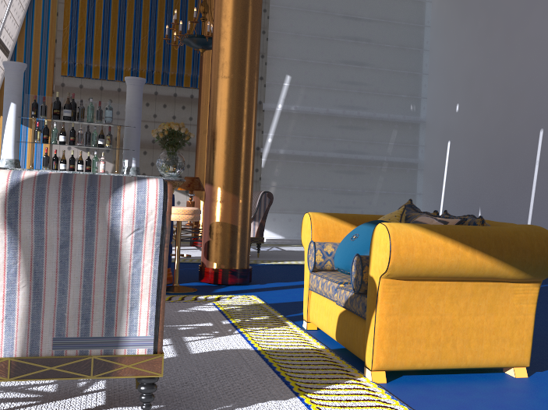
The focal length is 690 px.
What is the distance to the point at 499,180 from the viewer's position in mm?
11357

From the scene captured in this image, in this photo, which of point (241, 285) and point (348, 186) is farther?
point (348, 186)

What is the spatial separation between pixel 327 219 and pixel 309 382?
65.1 inches

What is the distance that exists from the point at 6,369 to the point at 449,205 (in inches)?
447

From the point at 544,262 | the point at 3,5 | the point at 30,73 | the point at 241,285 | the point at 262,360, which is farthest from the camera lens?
the point at 30,73

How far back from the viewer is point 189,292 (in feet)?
21.3

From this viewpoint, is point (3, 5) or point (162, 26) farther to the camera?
point (162, 26)

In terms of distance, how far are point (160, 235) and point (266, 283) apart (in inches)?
191

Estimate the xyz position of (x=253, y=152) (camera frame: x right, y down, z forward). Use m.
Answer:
(-0.21, -0.54, 7.21)

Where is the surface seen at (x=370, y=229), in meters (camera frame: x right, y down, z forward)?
(0.60, 0.16, 4.27)

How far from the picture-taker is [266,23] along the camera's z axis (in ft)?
44.4

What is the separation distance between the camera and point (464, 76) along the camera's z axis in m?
12.7

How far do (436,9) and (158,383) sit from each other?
40.2 feet

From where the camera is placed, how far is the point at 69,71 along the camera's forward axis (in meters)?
12.7

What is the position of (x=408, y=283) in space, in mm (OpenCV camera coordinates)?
(694, 406, 3526)

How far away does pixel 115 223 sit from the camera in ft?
8.27

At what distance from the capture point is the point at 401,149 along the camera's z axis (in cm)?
1408

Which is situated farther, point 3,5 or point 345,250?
point 3,5

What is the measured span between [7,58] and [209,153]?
6.84 m

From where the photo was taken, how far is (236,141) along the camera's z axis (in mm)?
7038

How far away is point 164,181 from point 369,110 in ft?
38.4

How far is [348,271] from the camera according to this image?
13.8 feet

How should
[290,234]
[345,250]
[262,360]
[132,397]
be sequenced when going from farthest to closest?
[290,234], [345,250], [262,360], [132,397]
